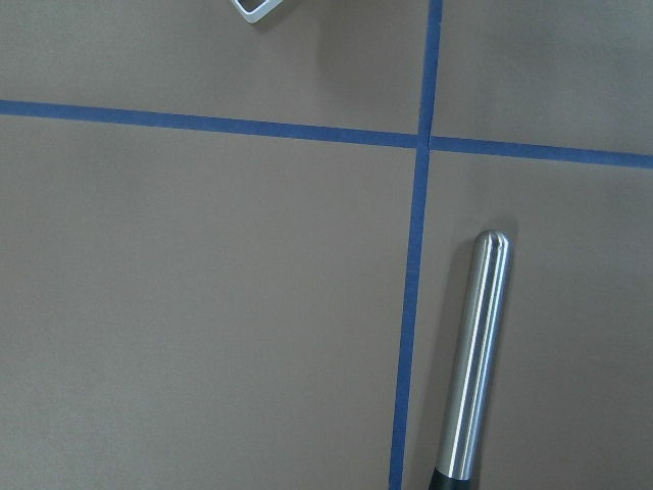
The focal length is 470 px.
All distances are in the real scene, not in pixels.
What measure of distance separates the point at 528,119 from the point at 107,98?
0.297 metres

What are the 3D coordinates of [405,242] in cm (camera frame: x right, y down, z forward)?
(5.6, -0.4, 34.2)

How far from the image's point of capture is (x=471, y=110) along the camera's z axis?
0.338 meters

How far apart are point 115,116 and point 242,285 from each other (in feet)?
0.482

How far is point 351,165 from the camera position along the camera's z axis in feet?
1.108

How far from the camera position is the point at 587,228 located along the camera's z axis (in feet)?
1.132

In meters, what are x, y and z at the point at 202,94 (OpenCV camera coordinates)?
(-0.087, -0.107, 0.332)

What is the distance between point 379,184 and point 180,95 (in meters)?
0.153

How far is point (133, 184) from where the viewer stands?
0.334m

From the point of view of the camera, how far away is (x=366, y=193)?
1.112 feet

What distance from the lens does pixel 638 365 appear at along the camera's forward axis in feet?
1.151

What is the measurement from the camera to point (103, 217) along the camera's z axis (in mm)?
334

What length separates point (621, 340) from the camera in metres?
0.350

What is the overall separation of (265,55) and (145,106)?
0.091m

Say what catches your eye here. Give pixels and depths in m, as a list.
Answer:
- metal rod (473,342): 0.339 m
